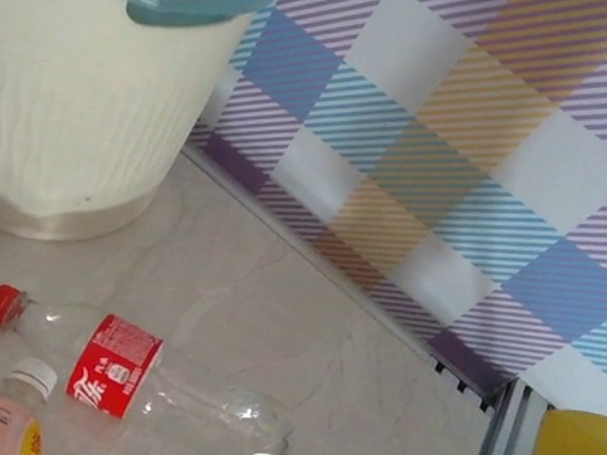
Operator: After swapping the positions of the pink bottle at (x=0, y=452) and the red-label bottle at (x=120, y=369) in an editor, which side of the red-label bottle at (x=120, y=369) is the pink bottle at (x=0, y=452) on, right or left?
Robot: right
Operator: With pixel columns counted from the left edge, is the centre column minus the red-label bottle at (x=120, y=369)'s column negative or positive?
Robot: positive
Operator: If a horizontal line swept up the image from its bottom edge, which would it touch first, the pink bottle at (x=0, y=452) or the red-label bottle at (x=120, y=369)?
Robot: the pink bottle
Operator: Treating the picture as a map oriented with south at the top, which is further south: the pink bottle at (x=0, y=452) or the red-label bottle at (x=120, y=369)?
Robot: the red-label bottle
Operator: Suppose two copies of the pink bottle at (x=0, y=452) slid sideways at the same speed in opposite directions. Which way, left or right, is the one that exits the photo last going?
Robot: right
